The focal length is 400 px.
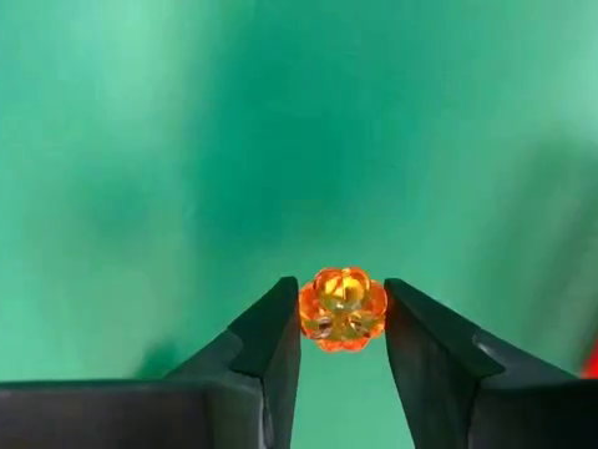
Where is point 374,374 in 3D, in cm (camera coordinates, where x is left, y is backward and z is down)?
(-3.0, -16.2, 6.1)

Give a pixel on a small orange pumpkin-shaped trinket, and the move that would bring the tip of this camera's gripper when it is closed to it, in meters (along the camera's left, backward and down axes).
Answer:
(341, 309), offset (0.002, 0.013, 0.000)

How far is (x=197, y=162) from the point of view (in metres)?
0.119

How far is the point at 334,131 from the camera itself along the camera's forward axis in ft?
0.398

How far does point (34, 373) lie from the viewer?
0.137m

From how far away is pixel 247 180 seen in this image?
123mm

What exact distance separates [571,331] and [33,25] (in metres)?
0.216

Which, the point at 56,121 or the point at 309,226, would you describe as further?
the point at 309,226

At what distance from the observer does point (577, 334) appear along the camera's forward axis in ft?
0.555

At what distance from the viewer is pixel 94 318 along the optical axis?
13.0cm

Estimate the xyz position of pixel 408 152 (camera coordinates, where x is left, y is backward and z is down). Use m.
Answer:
(-0.034, -0.127, -0.023)

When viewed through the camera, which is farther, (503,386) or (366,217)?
(366,217)

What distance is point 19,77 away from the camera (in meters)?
0.104

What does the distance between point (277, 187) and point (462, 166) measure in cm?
6.1

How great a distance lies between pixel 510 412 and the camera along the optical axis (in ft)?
0.162

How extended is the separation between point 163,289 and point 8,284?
4.6cm

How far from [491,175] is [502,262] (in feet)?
0.116
